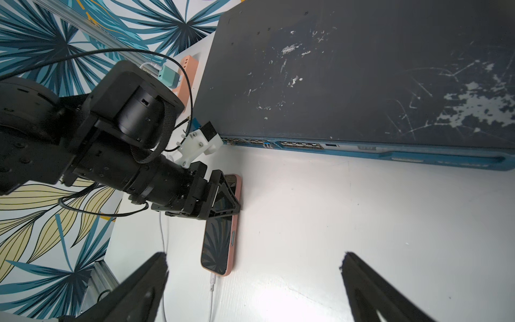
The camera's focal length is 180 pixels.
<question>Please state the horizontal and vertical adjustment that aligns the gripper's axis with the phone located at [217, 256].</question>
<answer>6.0 centimeters to the left; 17.4 centimeters down.</answer>
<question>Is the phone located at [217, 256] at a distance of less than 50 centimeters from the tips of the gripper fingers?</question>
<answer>Yes.</answer>
